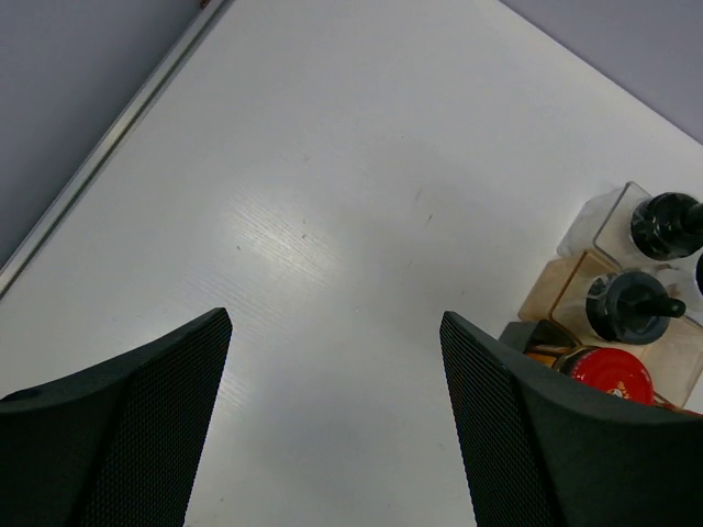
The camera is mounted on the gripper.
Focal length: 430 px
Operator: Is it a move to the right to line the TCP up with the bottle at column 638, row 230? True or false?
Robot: true
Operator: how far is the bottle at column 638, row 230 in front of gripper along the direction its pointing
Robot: approx. 7.2 inches
